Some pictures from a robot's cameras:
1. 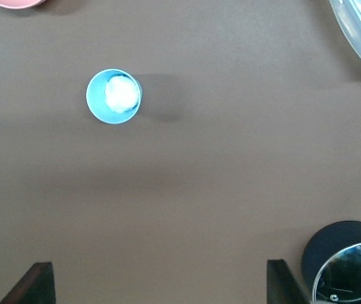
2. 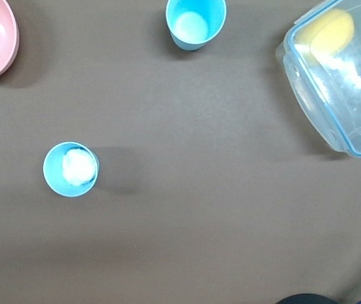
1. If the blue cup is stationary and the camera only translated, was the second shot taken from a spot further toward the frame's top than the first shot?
Yes
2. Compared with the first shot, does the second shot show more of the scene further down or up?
Up
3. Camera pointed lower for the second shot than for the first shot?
No
